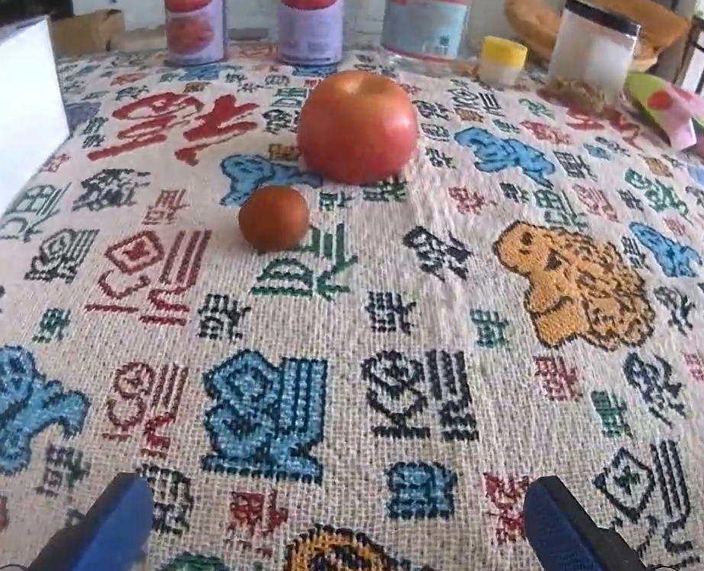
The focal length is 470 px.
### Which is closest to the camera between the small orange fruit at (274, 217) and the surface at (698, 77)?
The small orange fruit at (274, 217) sits closer.

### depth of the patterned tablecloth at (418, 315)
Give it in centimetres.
Estimated at 19.6 cm.

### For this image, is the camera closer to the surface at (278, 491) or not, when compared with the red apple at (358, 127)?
Yes

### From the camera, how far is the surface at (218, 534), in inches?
4.9 in from the camera.

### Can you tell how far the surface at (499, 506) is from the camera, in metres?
Roughly 0.139 m.

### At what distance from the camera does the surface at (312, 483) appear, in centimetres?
Its depth is about 14.1 cm.

